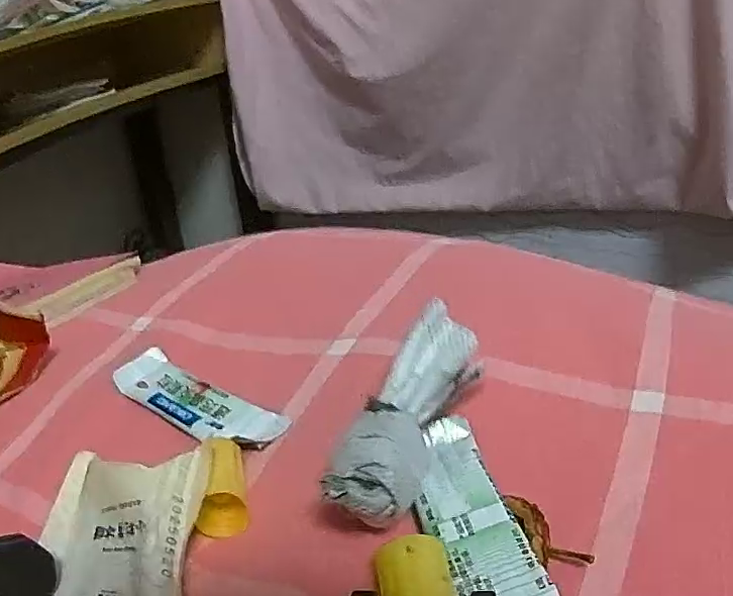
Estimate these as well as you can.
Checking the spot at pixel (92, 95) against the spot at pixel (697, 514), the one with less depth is the spot at pixel (697, 514).
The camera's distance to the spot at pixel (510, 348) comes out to 202 mm.
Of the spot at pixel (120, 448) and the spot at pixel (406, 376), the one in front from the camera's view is the spot at pixel (406, 376).
